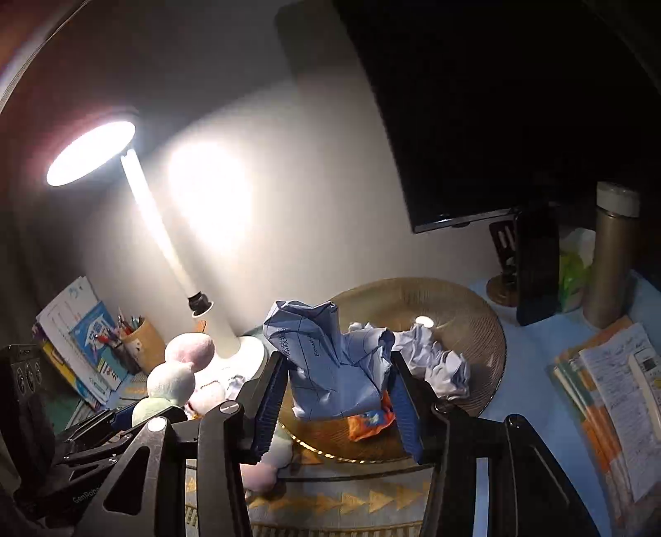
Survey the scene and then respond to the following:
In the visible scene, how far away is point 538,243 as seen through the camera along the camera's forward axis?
247 millimetres

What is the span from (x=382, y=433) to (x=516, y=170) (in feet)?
1.103

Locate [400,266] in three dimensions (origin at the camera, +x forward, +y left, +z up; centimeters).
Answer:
(41.6, -11.4, 4.4)

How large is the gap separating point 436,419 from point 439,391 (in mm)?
183

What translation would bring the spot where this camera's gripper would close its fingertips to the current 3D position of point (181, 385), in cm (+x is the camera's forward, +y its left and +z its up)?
(3.1, 11.6, -3.4)

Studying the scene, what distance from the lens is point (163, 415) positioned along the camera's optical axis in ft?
0.422

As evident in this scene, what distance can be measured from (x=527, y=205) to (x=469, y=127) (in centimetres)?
12.0

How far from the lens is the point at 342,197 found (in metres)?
0.365

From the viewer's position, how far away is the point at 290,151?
13.06 inches

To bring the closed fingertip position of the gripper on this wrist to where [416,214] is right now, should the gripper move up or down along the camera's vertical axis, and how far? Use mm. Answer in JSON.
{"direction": "up", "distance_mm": 125}

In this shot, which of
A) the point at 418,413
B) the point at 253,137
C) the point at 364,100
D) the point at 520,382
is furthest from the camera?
the point at 253,137

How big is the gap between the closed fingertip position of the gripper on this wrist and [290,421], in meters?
0.150

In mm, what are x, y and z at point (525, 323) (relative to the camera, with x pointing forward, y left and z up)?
(292, -280, -45)

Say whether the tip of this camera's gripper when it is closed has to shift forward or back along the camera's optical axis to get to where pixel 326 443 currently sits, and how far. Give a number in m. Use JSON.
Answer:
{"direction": "forward", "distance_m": 0.091}

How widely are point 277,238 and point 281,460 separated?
324mm

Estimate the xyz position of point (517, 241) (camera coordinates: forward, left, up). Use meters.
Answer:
(0.254, -0.231, 0.065)

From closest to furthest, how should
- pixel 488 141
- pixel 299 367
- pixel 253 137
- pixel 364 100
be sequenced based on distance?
pixel 299 367, pixel 488 141, pixel 364 100, pixel 253 137

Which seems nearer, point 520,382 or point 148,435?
point 148,435

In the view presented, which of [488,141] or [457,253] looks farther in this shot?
[457,253]

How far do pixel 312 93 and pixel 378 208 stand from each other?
20.6 centimetres

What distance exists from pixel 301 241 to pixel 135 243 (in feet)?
1.223

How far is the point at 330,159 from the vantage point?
1.103ft

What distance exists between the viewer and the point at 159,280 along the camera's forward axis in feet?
1.501

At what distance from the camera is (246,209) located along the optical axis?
1.248 feet

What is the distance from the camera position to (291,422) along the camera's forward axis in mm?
234

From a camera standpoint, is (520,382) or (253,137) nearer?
(520,382)

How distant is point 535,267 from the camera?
260mm
